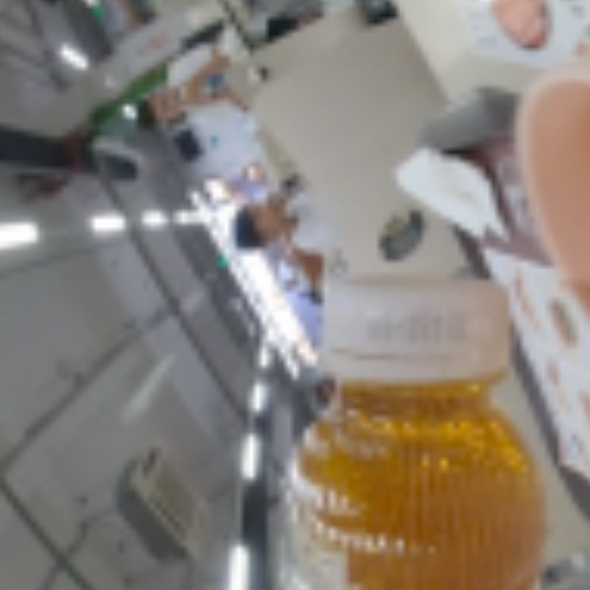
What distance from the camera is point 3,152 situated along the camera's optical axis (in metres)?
5.028

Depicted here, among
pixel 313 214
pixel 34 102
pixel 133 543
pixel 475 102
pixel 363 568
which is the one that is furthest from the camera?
pixel 34 102

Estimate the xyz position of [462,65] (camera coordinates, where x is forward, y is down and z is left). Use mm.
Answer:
(340, -164, -104)

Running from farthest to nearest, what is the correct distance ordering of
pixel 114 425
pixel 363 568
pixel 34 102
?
1. pixel 34 102
2. pixel 114 425
3. pixel 363 568

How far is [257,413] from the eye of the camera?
7.920m

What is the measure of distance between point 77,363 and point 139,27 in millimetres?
4457

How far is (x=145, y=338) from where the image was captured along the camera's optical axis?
727.3 centimetres

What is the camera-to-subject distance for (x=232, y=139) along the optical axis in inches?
287.60

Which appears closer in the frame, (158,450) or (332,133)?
(332,133)

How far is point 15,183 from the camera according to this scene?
5.971m

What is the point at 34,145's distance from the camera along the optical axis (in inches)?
228.65

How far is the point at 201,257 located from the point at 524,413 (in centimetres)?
760.4

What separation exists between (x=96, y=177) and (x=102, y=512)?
4.757 meters

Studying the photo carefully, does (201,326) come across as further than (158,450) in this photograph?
Yes

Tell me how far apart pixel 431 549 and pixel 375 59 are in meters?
0.697

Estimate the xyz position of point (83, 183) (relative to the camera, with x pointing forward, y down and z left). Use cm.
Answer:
(730.1, -172.6, 307.3)

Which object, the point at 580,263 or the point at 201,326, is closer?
the point at 580,263

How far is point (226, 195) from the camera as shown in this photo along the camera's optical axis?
7.542 m

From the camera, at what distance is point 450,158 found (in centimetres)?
38.8

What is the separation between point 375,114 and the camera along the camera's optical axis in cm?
67.4

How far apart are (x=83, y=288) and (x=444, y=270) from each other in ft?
21.041

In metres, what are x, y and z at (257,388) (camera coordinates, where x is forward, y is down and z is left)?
(8.055, 1.361, 0.571)

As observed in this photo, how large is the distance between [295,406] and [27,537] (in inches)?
196.72
